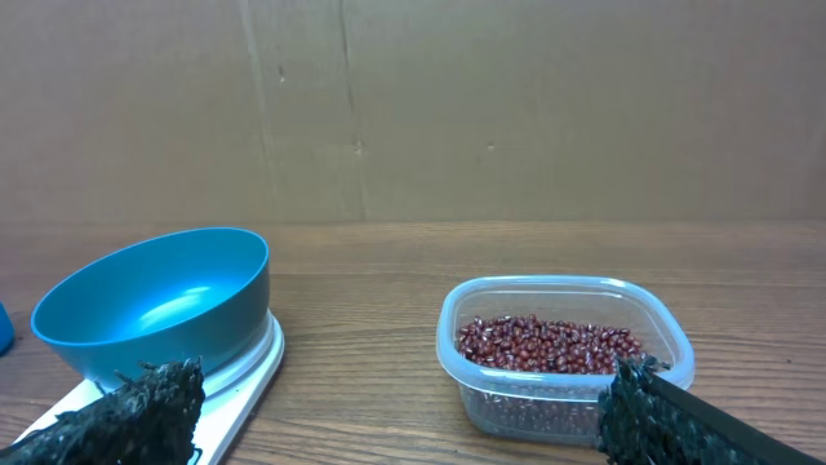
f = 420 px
gap between jaw tips and the white scale at (236, 382)?

about 0.281 m

How much farther forward along the gripper's axis is the bright blue bowl at (164, 302) than the fingertips?

about 0.258 m

Lateral offset direction of the bright blue bowl at (164, 302) relative to the TCP: left or right?

left

